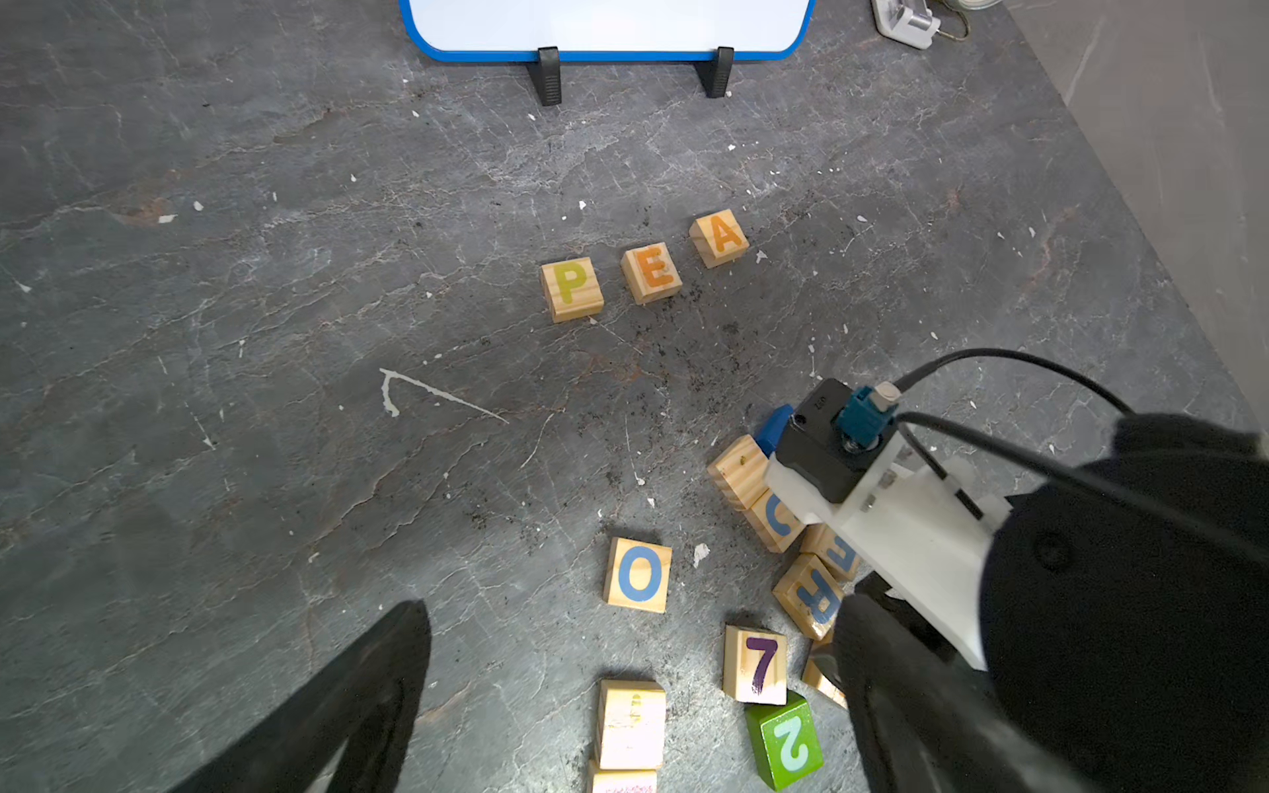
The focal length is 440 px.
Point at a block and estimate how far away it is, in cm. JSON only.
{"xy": [719, 237], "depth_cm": 30.0}
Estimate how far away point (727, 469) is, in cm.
25.3
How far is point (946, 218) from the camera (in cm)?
39.8
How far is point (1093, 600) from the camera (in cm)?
7.2
